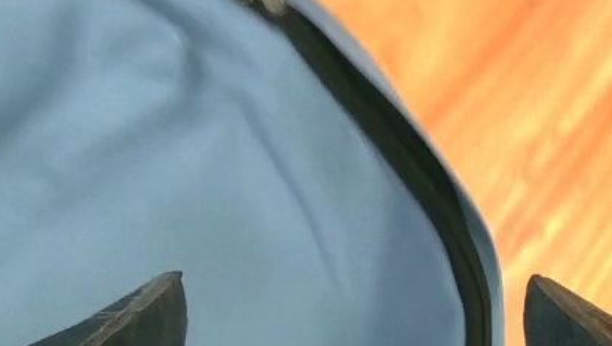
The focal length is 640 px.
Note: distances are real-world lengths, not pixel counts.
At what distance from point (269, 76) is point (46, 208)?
85mm

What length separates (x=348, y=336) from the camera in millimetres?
216

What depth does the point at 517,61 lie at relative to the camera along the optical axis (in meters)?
0.30

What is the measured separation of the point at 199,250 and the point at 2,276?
0.06 metres

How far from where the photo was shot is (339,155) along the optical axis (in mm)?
229

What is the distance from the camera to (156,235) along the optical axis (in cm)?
20.5

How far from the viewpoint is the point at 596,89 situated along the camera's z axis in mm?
300

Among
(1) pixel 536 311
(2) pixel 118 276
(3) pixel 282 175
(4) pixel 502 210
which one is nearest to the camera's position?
(1) pixel 536 311

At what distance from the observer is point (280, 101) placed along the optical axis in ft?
0.74

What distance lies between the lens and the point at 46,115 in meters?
0.20

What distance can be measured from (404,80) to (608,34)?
0.343 ft

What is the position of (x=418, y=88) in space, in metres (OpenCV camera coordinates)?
(0.054, -0.040, 0.303)

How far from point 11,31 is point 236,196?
0.08m

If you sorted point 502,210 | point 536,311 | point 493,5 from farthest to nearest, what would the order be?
point 493,5, point 502,210, point 536,311

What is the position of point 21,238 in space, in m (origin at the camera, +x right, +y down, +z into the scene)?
(-0.080, 0.019, 0.188)

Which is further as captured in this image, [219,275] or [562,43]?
[562,43]

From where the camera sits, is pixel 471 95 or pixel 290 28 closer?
pixel 290 28

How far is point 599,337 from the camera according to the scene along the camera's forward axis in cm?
9.9

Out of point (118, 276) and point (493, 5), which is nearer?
point (118, 276)

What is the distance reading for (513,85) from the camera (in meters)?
0.30

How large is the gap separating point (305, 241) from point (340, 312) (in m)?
0.03

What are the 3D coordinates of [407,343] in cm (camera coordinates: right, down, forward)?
(3.5, 5.8, 21.4)
